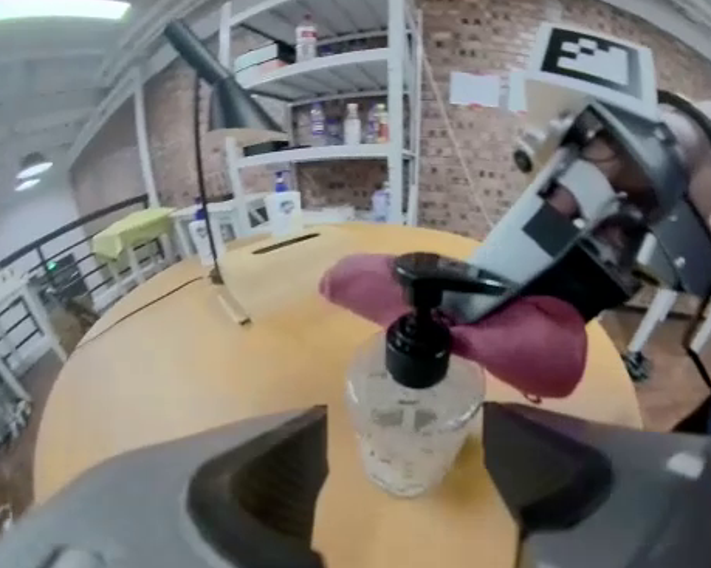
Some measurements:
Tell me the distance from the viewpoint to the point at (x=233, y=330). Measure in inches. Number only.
12.8

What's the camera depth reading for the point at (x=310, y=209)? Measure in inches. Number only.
51.0

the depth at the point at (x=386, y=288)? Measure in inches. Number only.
4.9

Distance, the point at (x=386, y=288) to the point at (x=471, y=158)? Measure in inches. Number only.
57.0

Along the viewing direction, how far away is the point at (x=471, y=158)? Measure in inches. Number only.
46.3

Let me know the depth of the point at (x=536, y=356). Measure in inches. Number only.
3.8

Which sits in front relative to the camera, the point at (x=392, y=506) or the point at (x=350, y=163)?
point at (x=392, y=506)

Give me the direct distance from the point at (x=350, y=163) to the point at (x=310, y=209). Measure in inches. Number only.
19.2

